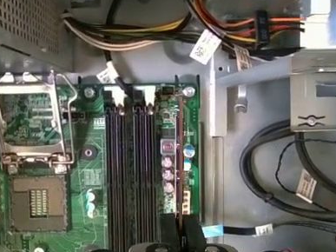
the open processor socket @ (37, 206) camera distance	10 inches
